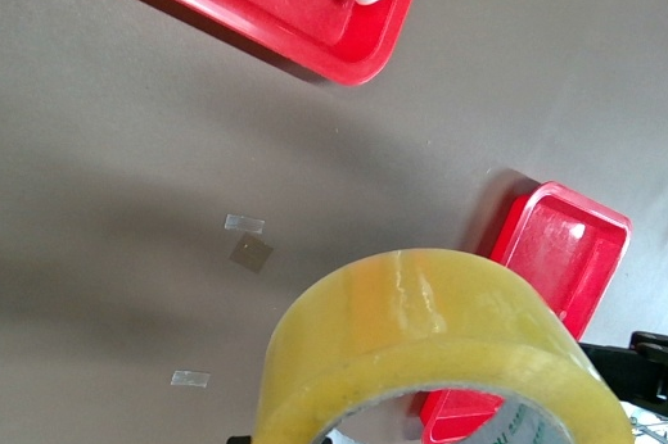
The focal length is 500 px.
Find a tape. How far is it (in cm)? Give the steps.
Pixel: (402, 322)
Opposite edges: (260, 401), (624, 413)
Size in the image = √((624 - 260)² + (413 - 401)²) = 364 px
Physical size ≈ 9.6 cm
Depth = focal length × physical size / size in the image = 500 × 9.6 / 364 = 13.2 cm
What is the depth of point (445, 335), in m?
0.119
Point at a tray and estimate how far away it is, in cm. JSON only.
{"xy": [285, 8], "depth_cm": 32.1}
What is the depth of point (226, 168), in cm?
34.8
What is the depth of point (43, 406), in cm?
34.4
